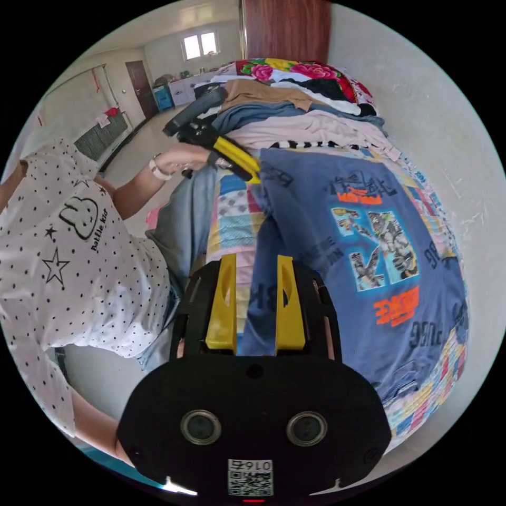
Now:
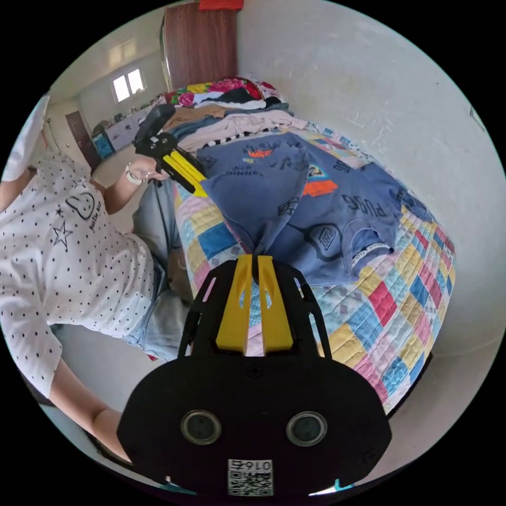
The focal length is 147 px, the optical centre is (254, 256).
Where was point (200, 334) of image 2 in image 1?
on the gripper
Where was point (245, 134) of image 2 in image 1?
[329, 144]
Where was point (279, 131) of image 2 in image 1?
[370, 155]
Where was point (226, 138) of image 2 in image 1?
[305, 143]
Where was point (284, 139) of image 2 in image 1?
[378, 175]
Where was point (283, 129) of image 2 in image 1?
[375, 154]
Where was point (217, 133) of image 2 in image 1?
[295, 132]
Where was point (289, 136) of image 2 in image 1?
[382, 170]
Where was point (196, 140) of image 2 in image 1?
[263, 133]
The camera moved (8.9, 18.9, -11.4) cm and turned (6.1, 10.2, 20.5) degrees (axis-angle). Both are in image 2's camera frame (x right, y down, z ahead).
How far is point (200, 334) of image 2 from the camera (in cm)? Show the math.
Match in image 1: it moves with the camera, so can't triangulate
Depth ≈ 6.0 cm
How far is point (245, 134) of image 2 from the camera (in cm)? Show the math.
Match in image 1: (329, 144)
Lens distortion: too large to triangulate
Depth ≈ 58.7 cm
